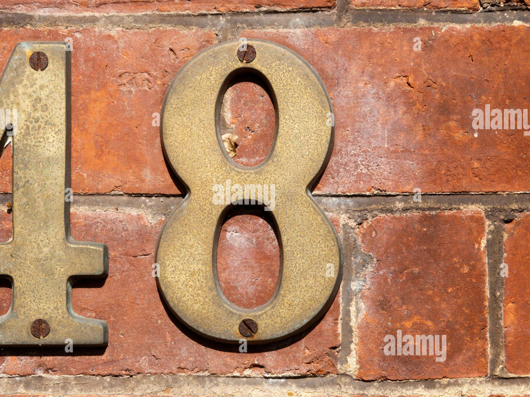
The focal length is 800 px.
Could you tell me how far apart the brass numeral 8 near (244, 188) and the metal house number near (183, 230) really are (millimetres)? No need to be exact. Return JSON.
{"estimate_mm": 29}
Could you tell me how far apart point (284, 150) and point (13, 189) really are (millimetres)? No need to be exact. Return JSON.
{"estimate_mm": 110}
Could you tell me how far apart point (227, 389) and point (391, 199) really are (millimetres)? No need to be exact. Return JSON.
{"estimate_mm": 102}
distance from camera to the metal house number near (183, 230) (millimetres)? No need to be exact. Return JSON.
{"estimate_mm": 318}
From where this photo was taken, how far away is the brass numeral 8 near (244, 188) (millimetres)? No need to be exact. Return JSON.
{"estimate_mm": 317}
